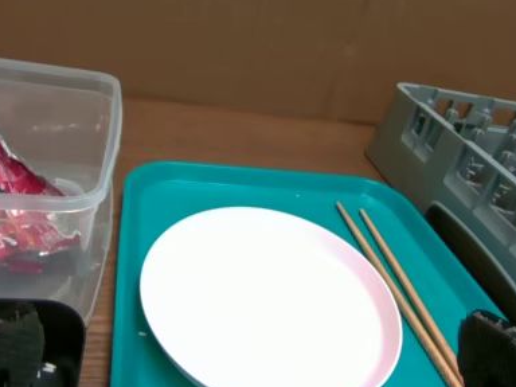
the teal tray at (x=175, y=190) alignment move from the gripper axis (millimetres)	left by 75, then down by 129
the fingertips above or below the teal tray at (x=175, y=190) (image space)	below
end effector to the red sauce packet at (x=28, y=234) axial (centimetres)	11.6
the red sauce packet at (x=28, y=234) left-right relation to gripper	left
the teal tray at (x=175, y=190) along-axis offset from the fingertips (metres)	0.302
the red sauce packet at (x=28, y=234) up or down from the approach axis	down
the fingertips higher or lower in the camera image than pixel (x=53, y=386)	higher
